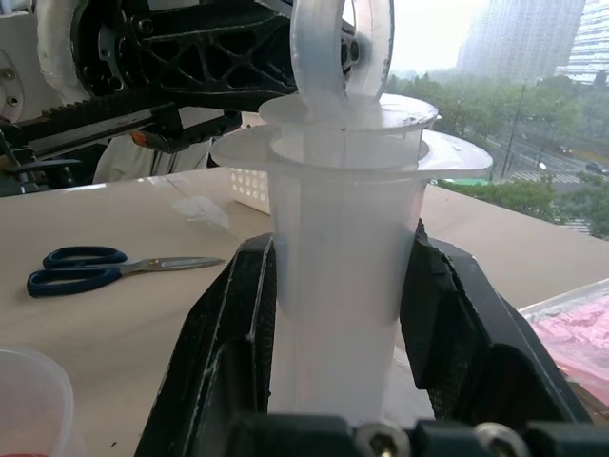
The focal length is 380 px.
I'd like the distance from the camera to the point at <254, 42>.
Approximately 10 cm.
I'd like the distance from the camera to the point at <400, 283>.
Approximately 9 cm.
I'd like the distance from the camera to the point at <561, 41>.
Approximately 71 cm.
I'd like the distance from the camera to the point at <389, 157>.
Approximately 7 cm.
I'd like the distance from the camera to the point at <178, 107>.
Approximately 12 cm.
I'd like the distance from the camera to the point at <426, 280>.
Approximately 7 cm.
